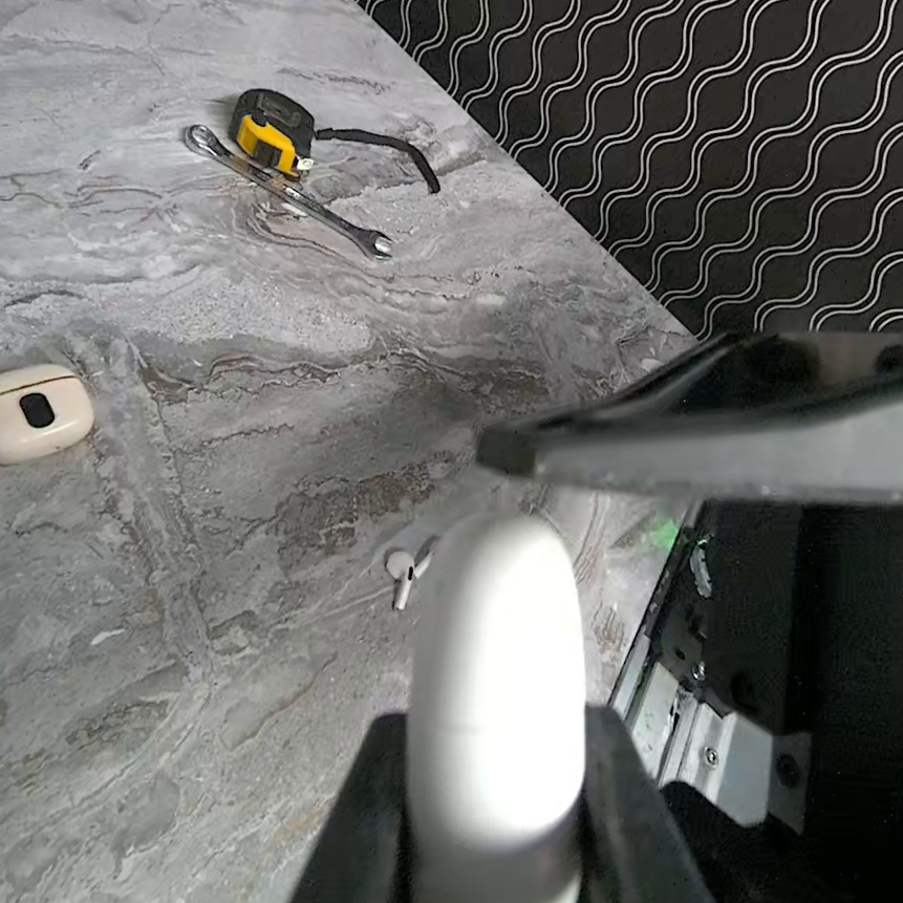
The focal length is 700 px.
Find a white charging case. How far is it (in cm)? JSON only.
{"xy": [27, 410], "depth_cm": 35.5}
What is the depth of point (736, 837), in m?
0.130
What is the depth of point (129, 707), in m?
0.328
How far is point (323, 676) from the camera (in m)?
0.379
